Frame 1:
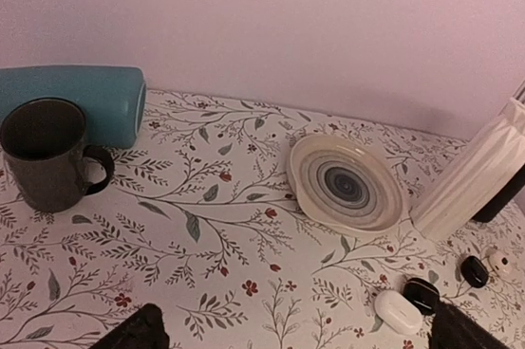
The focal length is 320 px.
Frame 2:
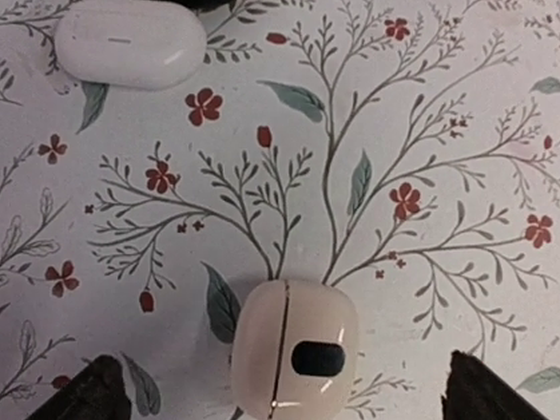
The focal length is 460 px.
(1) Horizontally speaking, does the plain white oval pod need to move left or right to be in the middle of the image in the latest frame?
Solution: right
